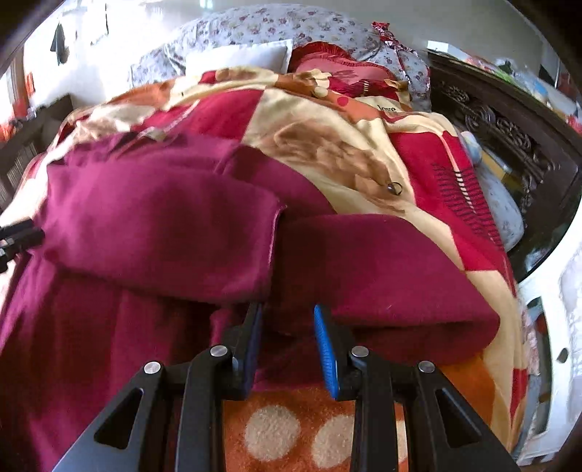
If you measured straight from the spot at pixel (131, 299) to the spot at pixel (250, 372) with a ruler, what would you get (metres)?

0.092

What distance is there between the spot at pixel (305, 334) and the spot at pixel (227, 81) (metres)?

0.481

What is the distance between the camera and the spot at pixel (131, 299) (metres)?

0.112

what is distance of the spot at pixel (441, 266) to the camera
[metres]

0.137

